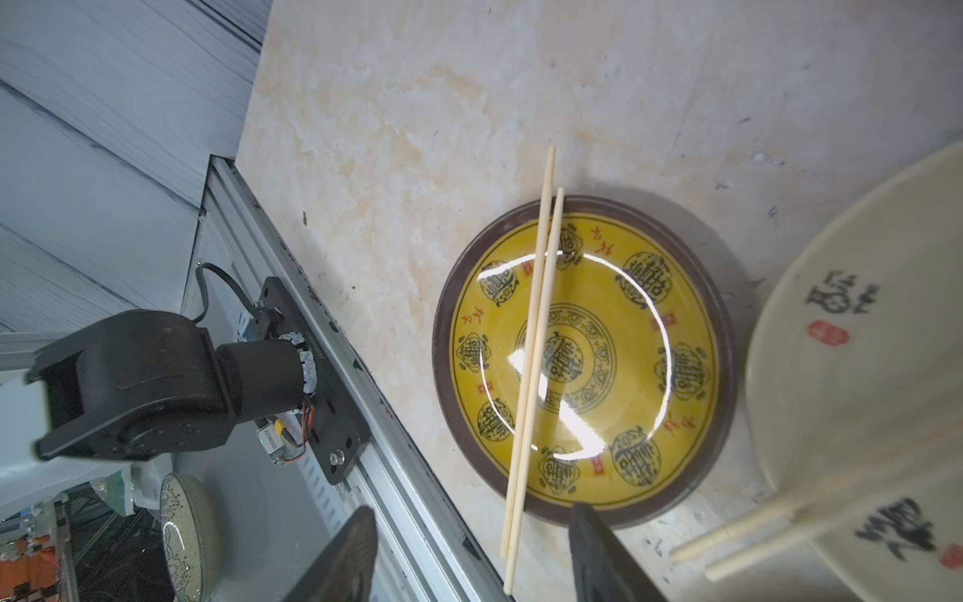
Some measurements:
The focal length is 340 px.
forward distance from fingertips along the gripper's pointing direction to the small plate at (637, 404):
2.5 in
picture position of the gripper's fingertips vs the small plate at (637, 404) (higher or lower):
lower
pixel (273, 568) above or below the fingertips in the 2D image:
below
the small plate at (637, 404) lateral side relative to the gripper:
right
